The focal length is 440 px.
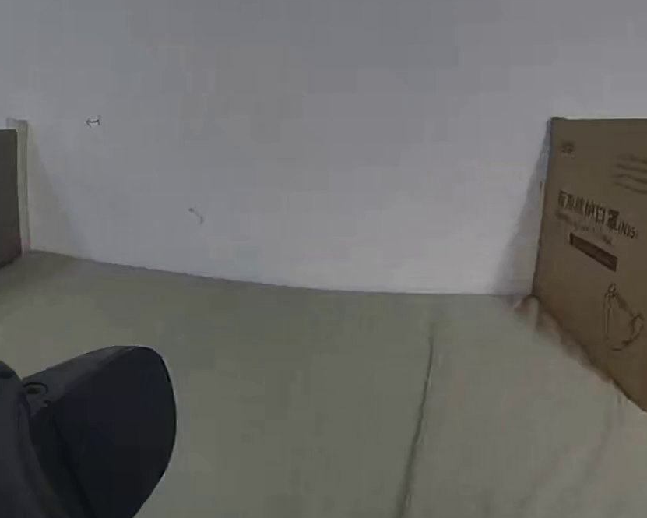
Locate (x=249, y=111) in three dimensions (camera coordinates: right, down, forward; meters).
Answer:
(-0.196, -0.364, 1.074)

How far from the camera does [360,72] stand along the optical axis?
1.02m

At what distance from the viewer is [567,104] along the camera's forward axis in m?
0.99

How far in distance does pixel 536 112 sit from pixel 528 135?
0.216ft

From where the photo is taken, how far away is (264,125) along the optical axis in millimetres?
1082

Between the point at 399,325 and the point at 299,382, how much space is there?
1.033 ft

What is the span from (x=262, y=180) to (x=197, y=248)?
0.27 m

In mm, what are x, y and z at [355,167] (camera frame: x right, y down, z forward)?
(79, -228, 1096)

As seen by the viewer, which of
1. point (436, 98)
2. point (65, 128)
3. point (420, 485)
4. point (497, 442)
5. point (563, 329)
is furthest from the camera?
point (65, 128)

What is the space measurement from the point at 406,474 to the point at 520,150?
864 millimetres

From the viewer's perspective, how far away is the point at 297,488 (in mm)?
513

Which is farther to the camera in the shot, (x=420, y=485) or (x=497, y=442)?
(x=497, y=442)

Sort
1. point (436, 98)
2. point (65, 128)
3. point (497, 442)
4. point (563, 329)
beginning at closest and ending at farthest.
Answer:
1. point (497, 442)
2. point (563, 329)
3. point (436, 98)
4. point (65, 128)

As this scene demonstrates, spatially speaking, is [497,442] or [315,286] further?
[315,286]

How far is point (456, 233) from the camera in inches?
44.43

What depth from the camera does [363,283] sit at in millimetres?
1186

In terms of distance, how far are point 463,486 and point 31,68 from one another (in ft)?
4.76

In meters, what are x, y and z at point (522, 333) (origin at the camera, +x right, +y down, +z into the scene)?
(0.429, 0.183, 0.919)

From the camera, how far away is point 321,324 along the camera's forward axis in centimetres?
97.6

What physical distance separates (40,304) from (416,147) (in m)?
0.98

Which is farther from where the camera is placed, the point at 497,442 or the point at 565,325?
the point at 565,325

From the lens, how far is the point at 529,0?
36.04 inches

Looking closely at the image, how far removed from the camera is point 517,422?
2.046ft
